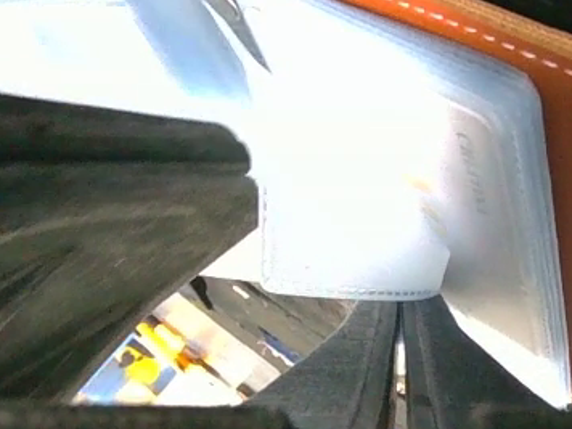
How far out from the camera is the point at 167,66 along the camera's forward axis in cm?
13.4

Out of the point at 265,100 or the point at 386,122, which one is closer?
the point at 386,122

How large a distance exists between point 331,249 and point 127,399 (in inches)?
32.33

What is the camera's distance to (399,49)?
92 mm

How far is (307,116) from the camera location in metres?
0.12

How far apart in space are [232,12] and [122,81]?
0.03 m

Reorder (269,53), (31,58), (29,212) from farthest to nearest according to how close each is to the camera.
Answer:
(31,58), (269,53), (29,212)

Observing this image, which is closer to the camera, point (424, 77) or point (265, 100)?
point (424, 77)

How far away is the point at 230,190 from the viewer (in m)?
0.12

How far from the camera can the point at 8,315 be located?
10.7cm

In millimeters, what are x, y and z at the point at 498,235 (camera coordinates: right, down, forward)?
(32, 3, 102)

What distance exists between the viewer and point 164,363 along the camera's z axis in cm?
83.6

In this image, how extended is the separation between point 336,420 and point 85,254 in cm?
5.3

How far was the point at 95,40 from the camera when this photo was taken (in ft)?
0.45

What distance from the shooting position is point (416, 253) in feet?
0.40

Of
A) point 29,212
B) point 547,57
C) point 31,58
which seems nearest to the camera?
point 547,57

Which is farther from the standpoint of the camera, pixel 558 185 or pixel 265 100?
pixel 265 100

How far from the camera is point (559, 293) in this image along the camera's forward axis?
0.11 meters

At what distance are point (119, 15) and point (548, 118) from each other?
80 mm

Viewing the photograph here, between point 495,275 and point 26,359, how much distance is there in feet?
0.25

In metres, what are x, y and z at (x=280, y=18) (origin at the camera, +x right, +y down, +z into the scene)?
(-0.001, -0.031, 0.111)

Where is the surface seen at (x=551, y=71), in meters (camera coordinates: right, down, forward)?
(0.031, -0.017, 0.077)
